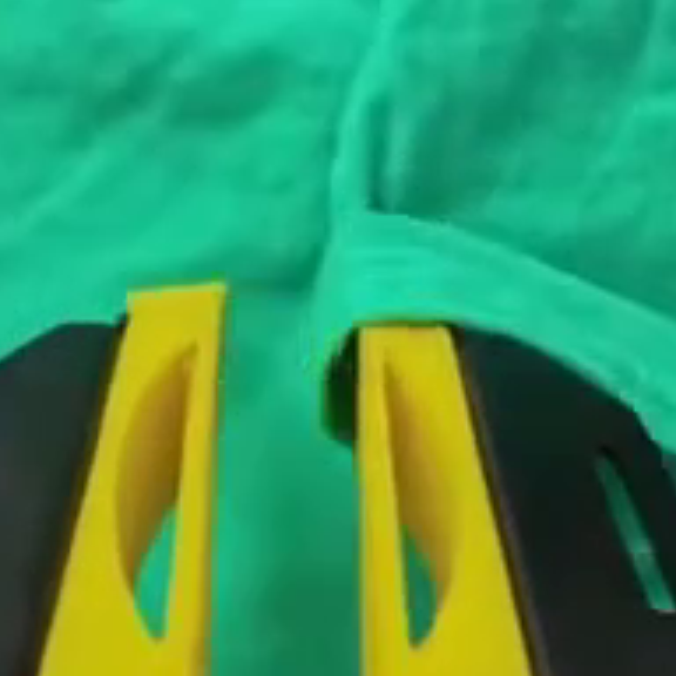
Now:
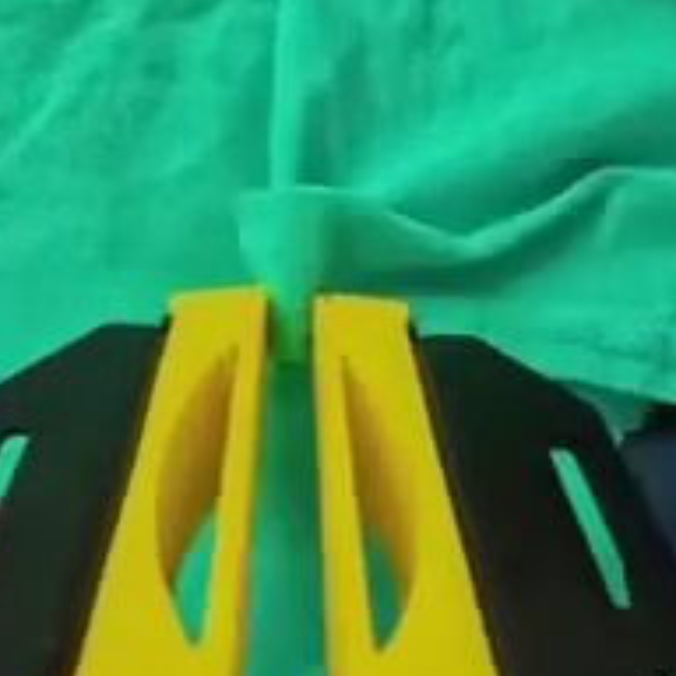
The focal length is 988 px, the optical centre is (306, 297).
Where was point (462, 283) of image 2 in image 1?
hidden
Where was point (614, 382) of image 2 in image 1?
hidden
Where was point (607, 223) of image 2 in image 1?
moved
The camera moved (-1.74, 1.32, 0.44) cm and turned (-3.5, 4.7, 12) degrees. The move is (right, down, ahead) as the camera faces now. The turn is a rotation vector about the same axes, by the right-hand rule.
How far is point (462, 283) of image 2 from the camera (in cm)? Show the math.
Match in image 1: hidden, so can't triangulate
Depth by eye ~ 17.3 cm
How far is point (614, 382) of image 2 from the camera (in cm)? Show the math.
Match in image 1: hidden, so can't triangulate
Depth by eye ~ 17.7 cm
